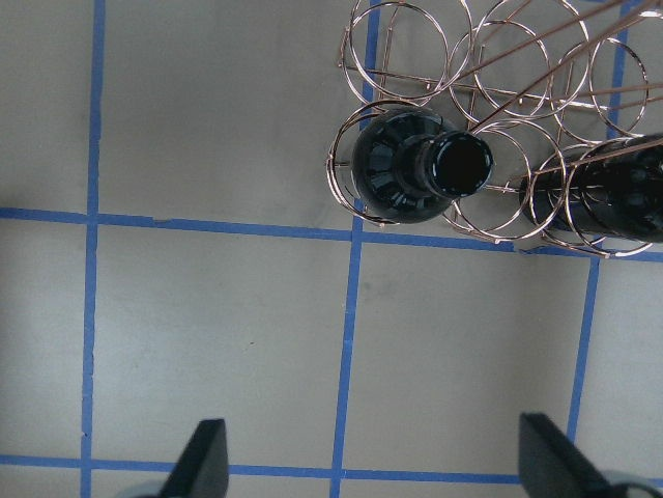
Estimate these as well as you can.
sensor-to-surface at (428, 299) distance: 47cm
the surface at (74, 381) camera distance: 45cm
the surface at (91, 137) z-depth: 43cm
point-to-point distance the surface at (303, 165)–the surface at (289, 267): 10cm
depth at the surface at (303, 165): 44cm
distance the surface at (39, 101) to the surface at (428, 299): 40cm
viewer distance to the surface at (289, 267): 45cm
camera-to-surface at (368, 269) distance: 46cm
